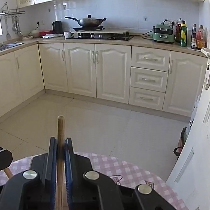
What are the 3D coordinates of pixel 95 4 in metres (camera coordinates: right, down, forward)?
(-0.047, -1.330, 1.969)

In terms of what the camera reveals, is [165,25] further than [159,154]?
Yes

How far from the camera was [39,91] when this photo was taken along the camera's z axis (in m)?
2.19

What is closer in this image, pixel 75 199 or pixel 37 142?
pixel 75 199

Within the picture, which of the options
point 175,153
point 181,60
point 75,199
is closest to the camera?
point 75,199

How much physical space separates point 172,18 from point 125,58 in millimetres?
852

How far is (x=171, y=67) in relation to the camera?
61.65 inches

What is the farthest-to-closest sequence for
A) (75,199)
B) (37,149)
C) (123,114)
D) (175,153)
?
(123,114) → (37,149) → (175,153) → (75,199)

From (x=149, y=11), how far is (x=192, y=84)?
1002 millimetres

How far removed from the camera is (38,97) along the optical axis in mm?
2186

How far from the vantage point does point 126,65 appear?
173.0cm

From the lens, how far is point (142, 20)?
6.252 ft

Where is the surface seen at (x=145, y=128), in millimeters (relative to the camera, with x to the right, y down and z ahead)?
(410, 230, 1665)

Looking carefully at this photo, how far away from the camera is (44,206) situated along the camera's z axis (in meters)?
0.06

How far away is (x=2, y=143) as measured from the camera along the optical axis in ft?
4.43

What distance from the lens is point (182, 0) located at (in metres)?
1.55

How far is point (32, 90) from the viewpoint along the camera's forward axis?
2047 mm

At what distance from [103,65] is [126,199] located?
181.2cm

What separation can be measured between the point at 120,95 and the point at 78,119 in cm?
54.9

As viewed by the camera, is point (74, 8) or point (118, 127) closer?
point (118, 127)

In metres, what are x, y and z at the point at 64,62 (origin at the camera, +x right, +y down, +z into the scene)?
(-0.476, -0.517, 1.965)

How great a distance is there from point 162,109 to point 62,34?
1689mm

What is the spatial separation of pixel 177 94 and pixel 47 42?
1.62 metres
